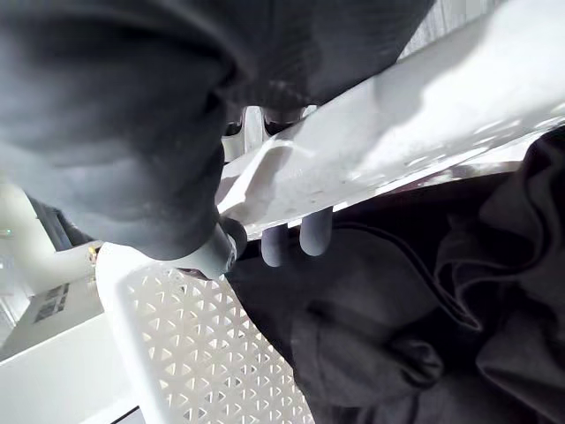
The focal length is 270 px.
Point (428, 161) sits 0.081 metres from the camera.
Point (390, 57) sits 0.067 metres from the camera.
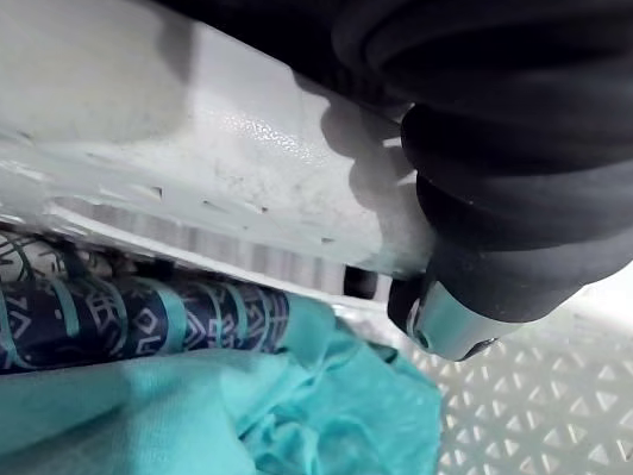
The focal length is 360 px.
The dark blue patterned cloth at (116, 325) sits 0.110 metres from the camera.
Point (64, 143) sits 0.066 metres from the camera.
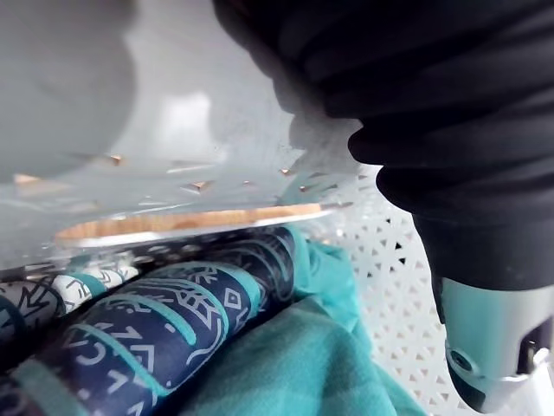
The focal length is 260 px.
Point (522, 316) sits 0.106 metres from the camera.
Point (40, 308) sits 0.099 metres from the camera.
